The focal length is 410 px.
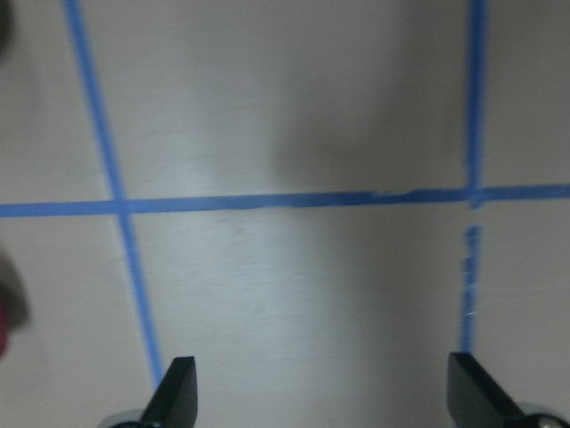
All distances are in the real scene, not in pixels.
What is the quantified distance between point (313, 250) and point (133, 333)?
0.156 metres

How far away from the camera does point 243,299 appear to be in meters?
0.305

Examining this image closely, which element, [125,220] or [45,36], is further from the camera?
[125,220]

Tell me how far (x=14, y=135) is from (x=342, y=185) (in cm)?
21.8

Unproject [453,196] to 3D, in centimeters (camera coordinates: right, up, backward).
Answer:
(11.0, 1.3, -27.3)

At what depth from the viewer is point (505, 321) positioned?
302 millimetres

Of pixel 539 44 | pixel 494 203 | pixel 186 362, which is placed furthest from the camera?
pixel 494 203

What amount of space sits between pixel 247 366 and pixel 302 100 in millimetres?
206

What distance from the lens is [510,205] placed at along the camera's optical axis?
0.273 m

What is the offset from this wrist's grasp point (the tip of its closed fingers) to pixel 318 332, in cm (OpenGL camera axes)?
(1.1, -3.0, -15.2)

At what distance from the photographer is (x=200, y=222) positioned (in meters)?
0.286

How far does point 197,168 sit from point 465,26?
0.184m

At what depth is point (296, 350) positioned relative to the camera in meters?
0.318

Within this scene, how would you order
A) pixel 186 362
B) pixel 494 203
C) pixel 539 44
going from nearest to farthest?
pixel 186 362 → pixel 539 44 → pixel 494 203

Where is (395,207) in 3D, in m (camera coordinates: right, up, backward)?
(0.073, 0.006, -0.277)

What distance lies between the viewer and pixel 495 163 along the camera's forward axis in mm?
264

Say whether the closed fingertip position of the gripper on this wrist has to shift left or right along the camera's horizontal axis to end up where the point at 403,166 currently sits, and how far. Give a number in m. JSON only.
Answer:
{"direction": "right", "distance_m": 0.062}

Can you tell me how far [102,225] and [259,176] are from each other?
0.383 feet

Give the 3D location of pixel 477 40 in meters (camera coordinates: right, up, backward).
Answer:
(0.111, 0.102, -0.241)

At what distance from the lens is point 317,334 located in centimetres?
31.3

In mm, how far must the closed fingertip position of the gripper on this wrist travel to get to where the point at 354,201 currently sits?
138

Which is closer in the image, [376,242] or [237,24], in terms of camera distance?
[237,24]

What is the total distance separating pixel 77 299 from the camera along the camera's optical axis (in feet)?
1.018

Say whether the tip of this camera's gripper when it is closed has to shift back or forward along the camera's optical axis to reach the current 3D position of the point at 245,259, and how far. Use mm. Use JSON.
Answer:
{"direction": "forward", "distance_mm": 134}

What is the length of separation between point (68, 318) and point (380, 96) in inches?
10.99

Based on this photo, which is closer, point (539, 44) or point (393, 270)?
point (539, 44)

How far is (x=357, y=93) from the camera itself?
0.253 metres
